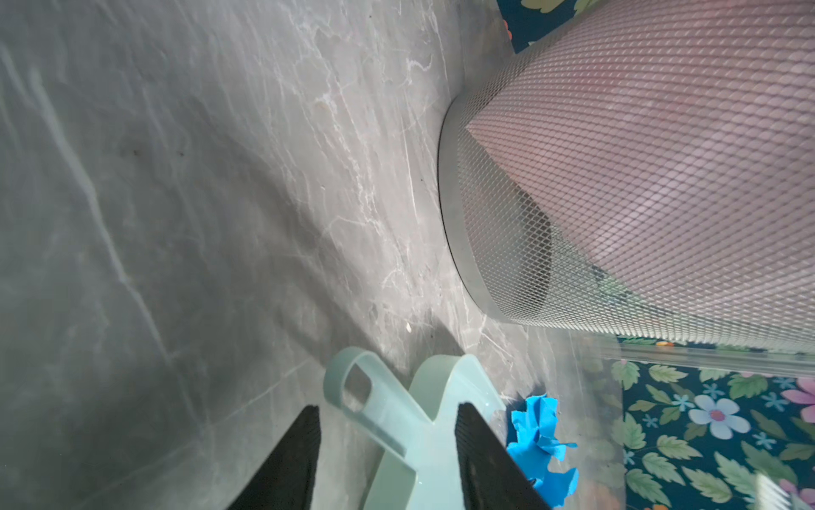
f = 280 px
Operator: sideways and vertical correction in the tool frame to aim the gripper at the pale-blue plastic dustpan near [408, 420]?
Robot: 9 mm to the right; 30 mm down
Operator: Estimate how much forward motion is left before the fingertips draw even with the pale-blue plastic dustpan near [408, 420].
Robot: 22 mm
